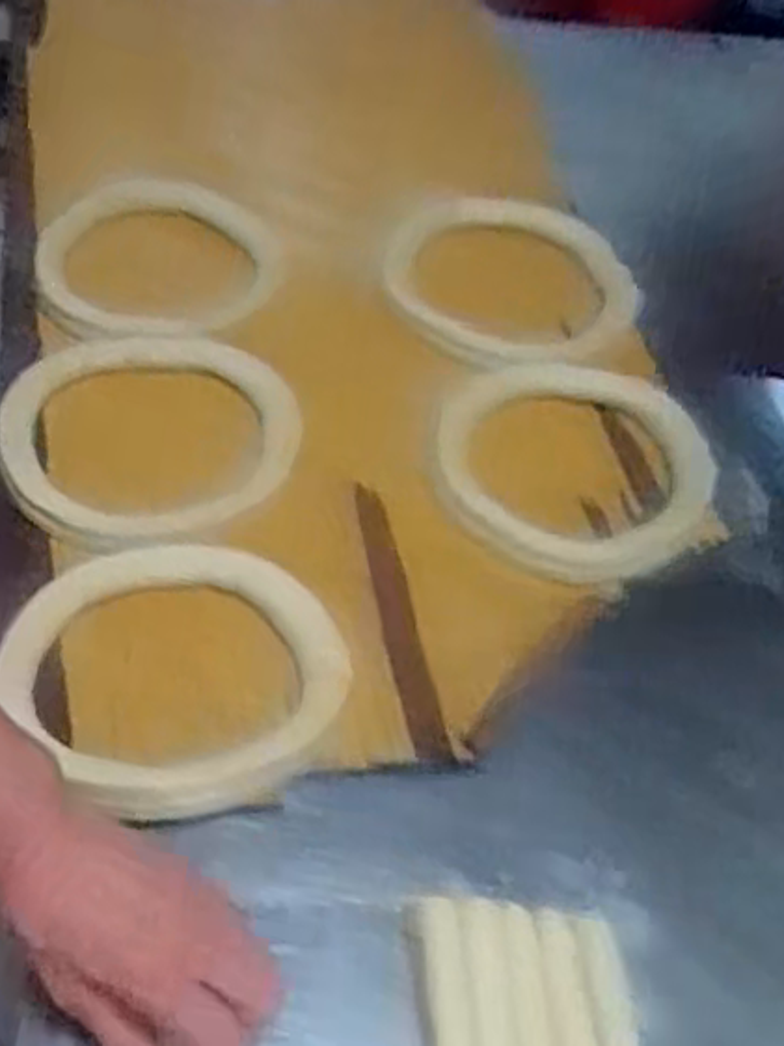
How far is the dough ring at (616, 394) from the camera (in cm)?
71.6
